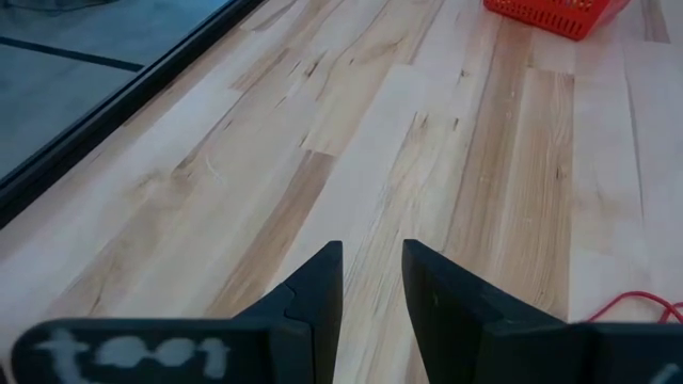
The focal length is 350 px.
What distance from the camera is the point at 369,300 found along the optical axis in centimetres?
21.3

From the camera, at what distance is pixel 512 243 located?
22.9 cm

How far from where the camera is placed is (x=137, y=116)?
345 mm

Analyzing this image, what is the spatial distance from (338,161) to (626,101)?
0.26 metres

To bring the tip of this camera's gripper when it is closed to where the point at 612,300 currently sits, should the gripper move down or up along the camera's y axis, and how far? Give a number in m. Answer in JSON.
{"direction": "down", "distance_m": 0.042}

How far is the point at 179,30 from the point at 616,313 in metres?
2.69

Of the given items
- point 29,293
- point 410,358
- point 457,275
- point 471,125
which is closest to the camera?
point 457,275

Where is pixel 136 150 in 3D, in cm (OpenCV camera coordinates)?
(-19.0, -4.1, 31.4)

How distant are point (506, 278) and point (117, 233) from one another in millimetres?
277

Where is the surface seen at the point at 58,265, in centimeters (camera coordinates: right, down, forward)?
(-20.5, 4.9, 24.5)

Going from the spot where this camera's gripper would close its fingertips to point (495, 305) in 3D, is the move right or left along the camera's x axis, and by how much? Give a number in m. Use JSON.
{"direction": "right", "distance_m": 0.019}

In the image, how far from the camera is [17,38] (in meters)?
2.39

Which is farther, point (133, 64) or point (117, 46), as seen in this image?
point (117, 46)

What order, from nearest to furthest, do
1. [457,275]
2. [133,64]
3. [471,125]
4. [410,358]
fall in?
[457,275] < [410,358] < [471,125] < [133,64]

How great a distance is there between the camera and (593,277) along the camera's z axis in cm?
21.0

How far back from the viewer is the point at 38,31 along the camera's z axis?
8.018 ft

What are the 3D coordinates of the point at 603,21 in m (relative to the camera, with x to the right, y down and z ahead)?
(0.282, -0.189, 0.371)

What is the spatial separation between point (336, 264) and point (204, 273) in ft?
0.58

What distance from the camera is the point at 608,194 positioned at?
247mm

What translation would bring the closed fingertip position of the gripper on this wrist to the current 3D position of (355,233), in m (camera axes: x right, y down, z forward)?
(-0.002, 0.007, 0.134)

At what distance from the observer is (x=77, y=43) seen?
7.507ft

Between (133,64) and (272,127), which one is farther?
(133,64)

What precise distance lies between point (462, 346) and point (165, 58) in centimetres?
43.2

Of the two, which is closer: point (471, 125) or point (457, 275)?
point (457, 275)

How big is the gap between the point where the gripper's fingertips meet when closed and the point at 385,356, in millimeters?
110

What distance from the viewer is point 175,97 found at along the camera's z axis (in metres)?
0.36

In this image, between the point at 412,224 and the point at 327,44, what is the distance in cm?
26.3
